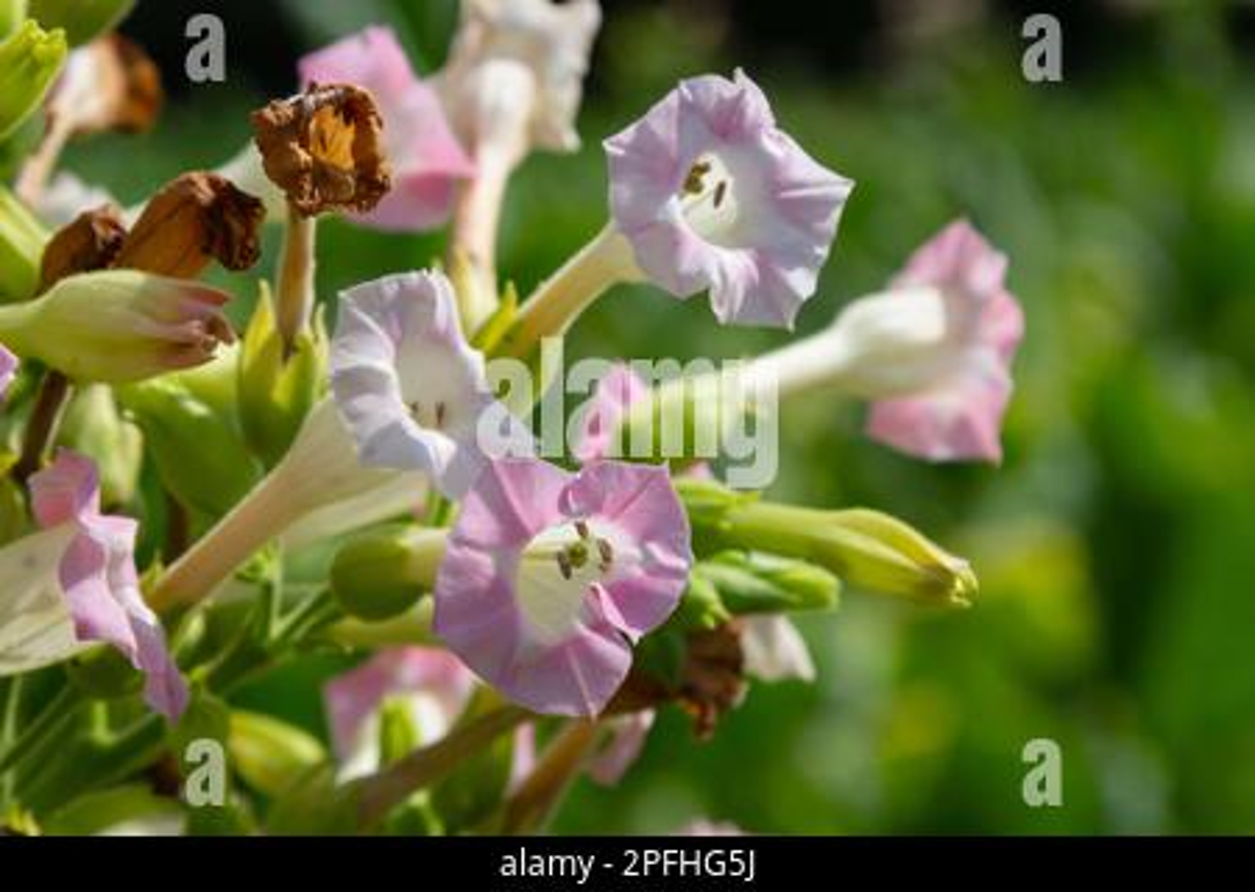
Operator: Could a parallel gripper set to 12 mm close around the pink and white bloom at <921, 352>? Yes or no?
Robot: no
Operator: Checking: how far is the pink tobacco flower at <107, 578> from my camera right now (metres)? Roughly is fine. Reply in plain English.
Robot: Along the camera's viewing axis, the pink tobacco flower at <107, 578> is 0.55 m out.
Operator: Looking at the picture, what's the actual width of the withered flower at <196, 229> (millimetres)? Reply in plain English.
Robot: The physical width of the withered flower at <196, 229> comes out to 13 mm.
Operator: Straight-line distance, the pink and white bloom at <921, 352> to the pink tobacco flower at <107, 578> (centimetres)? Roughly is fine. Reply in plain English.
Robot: The 3D distance between the pink and white bloom at <921, 352> and the pink tobacco flower at <107, 578> comes to 18 cm.
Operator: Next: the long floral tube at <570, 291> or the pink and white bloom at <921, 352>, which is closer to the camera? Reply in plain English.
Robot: Out of the long floral tube at <570, 291> and the pink and white bloom at <921, 352>, closest to the camera is the long floral tube.
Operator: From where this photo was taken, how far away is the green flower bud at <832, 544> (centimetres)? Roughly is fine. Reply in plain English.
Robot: Looking through the camera, the green flower bud at <832, 544> is about 61 cm away.
